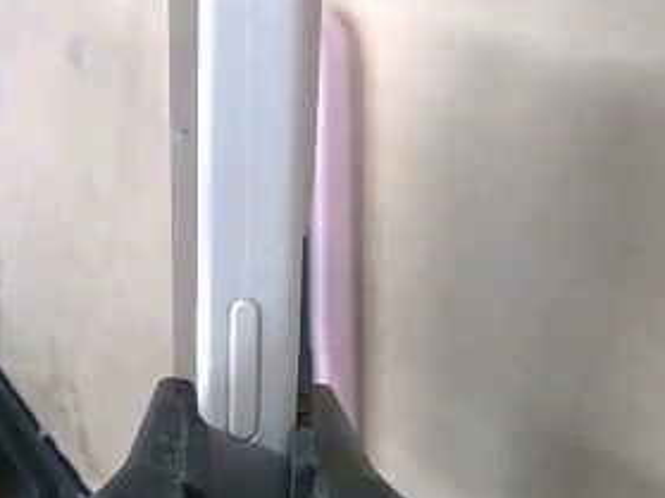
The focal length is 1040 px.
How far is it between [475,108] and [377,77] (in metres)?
0.033

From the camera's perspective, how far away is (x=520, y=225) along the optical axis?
214 millimetres

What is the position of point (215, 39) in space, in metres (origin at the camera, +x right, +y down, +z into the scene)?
(-0.013, -0.023, 0.112)

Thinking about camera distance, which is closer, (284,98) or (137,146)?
(284,98)

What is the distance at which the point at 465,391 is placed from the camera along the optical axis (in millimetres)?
233

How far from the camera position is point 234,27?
112 millimetres

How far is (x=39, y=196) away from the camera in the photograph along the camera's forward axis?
1.451 feet

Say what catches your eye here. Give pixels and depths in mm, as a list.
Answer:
- white phone (251, 113): 114 mm

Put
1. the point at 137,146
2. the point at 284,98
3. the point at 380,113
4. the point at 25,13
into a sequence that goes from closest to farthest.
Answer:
1. the point at 284,98
2. the point at 380,113
3. the point at 137,146
4. the point at 25,13

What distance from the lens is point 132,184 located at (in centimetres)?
36.3

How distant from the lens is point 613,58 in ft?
0.629

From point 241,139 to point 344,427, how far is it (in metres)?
0.037

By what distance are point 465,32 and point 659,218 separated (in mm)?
60

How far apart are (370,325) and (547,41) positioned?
0.086 metres

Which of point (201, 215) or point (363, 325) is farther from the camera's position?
point (363, 325)

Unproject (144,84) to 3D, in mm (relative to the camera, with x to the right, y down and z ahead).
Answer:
(-64, -55, 348)

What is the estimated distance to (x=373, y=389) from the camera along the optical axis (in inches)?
10.25

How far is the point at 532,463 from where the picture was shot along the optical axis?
0.218 m
